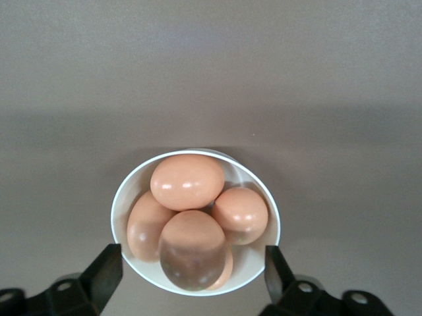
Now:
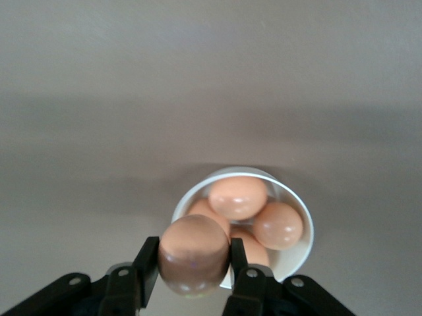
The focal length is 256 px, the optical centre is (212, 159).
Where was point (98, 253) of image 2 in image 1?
[47, 261]
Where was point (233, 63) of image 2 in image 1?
[176, 24]
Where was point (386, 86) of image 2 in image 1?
[359, 41]
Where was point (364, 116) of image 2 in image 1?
[337, 80]
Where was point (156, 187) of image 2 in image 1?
[104, 179]
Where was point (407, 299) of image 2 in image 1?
[405, 298]
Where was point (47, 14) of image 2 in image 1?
out of view
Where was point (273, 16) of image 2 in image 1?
out of view
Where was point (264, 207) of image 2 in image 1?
[220, 193]
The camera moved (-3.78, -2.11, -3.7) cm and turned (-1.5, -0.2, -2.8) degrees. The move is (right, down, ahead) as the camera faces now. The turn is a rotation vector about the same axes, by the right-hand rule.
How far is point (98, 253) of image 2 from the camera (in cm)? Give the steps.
In image 1: (47, 261)
Lens distortion: small
Without the rotation = (47, 261) rotated by (1.5, 0.2, 2.8) degrees = (45, 245)
Disparity in x = 45 − 98 = -53 px
Pixels from centre = 45 − 212 = -167 px
Depth = (focal length × move right − pixels from centre × move ahead) ÷ disparity = (256 × (-3.78) − (-167) × (-3.7)) ÷ (-53) = (-967.68 − 617.9) ÷ (-53) = -1585.58 ÷ (-53) = 29.9 cm
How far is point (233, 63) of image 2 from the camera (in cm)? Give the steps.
In image 1: (176, 24)
Lens distortion: small
Without the rotation = (176, 24) rotated by (1.5, 0.2, 2.8) degrees = (183, 14)
Disparity in x = 183 − 233 = -50 px
Pixels from centre = 183 − 212 = -29 px
Depth = (focal length × move right − pixels from centre × move ahead) ÷ disparity = (256 × (-3.78) − (-29) × (-3.7)) ÷ (-50) = (-967.68 − 107.3) ÷ (-50) = -1074.98 ÷ (-50) = 21.5 cm
